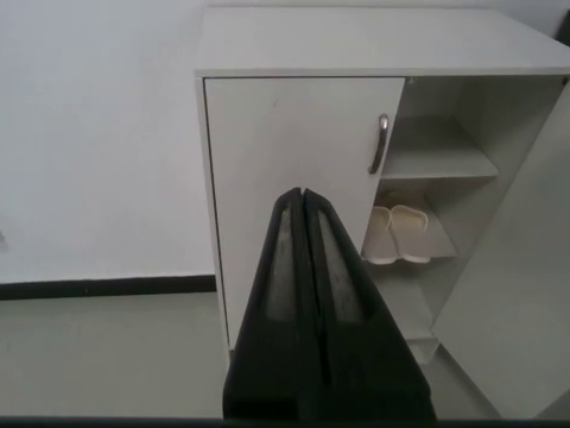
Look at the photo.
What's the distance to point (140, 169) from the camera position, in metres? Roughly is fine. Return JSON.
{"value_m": 0.82}

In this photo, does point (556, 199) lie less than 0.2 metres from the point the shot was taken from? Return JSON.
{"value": false}

